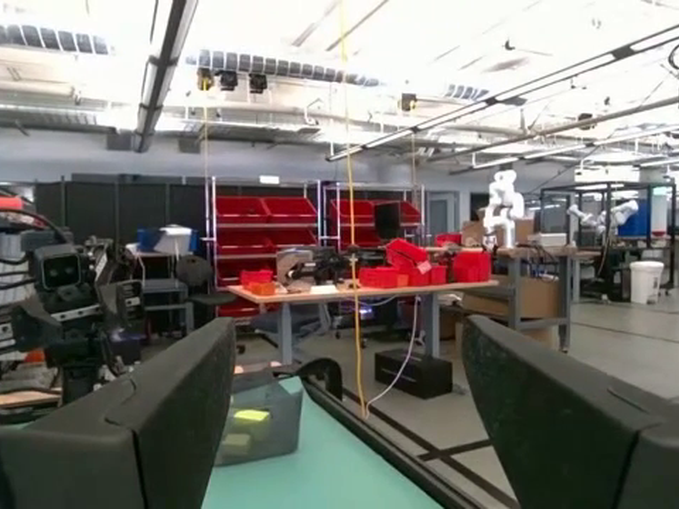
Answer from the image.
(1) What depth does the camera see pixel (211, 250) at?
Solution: 165.5in
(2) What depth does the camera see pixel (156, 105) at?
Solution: 167.1in
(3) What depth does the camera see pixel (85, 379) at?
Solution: 25.8in
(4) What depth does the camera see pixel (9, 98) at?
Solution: 159.6in
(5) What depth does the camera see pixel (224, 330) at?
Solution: 3.7in
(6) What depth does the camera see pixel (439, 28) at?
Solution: 150.5in
